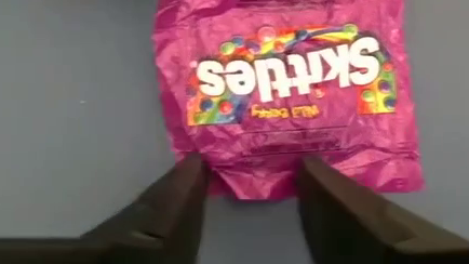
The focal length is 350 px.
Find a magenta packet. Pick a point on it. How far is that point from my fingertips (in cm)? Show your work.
Where the fingertips would meet: pixel (255, 165), depth ≈ 10.9 cm
Magenta packet: pixel (284, 69), depth ≈ 10.3 cm
Ahead = object depth − fingertip depth = 10.3 − 10.9 = -0.6 cm
Right of the fingertips ≈ 0.8 cm
Down from the fingertips ≈ -2.9 cm
Distance = √(ahead² + right² + down²) = √((-0.6)² + 0.8² + (-2.9)²) = 3.1 cm
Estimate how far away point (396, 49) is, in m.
0.11
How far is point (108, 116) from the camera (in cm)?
10.9
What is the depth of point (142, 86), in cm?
11.0
